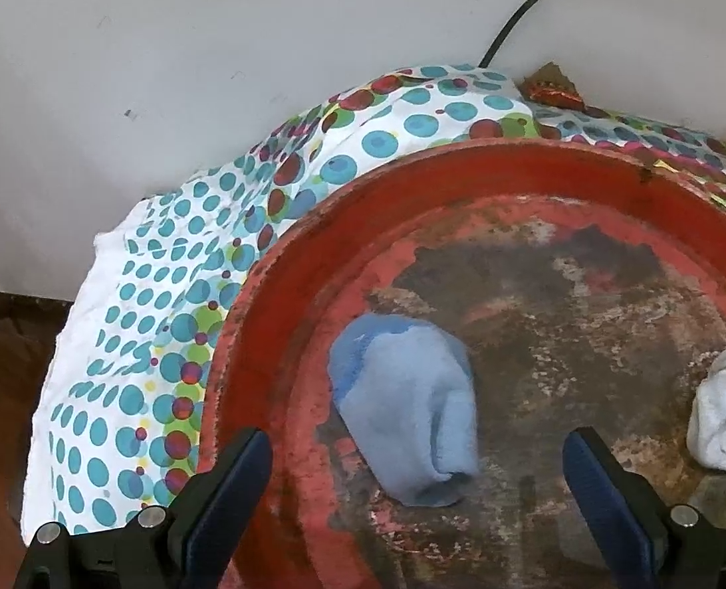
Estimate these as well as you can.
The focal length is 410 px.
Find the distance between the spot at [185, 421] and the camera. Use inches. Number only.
11.4

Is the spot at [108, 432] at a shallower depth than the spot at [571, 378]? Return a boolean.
False

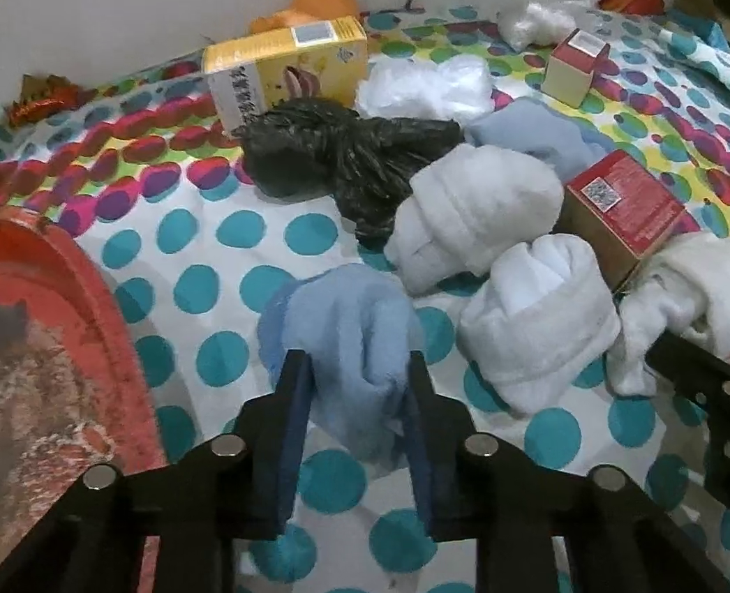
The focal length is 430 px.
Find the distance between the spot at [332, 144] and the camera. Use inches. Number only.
7.0

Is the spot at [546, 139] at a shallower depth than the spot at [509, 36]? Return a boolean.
True

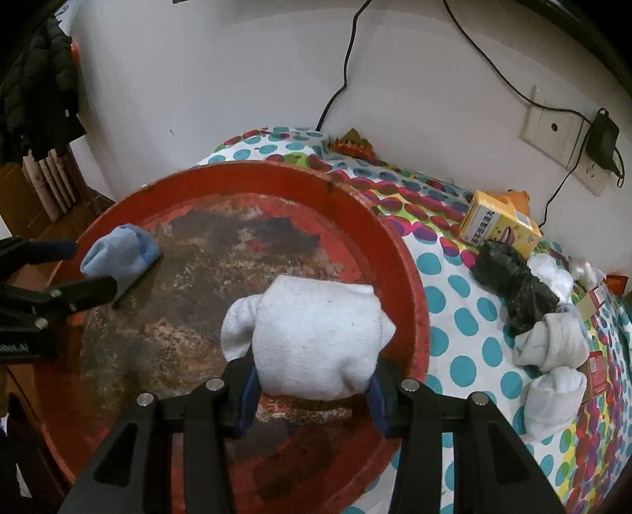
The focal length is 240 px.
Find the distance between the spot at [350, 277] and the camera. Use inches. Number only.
7.4

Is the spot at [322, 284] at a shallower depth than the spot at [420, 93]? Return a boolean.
True

